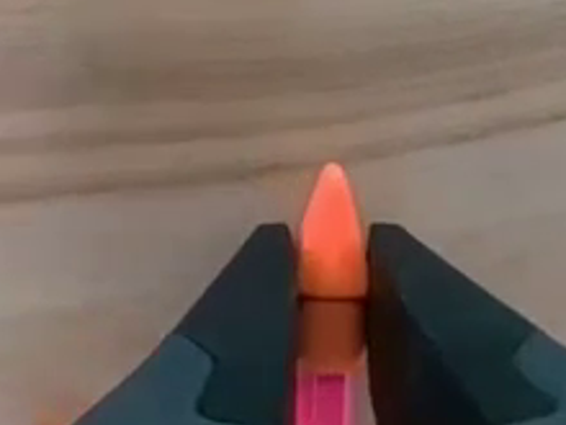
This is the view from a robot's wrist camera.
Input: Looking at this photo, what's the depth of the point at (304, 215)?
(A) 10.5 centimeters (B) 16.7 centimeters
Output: (A)
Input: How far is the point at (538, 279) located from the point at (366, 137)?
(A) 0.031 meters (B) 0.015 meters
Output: (A)
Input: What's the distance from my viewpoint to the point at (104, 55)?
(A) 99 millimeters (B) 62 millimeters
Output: (A)
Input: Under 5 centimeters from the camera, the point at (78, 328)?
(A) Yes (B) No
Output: (B)
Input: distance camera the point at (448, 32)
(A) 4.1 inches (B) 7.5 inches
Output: (A)
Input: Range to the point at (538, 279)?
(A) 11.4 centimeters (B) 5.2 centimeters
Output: (A)
